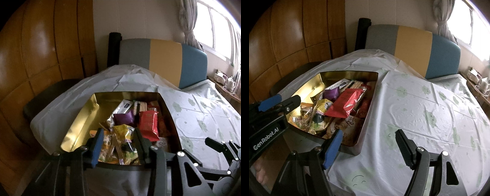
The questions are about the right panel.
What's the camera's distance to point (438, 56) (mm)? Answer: 637 millimeters
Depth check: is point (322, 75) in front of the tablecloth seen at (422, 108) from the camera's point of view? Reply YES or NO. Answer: NO
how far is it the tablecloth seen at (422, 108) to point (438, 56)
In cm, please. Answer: 81.3 centimeters
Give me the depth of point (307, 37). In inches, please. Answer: 25.9 inches
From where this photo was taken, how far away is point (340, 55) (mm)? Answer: 1292 millimeters
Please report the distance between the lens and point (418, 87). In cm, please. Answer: 36.4 centimeters
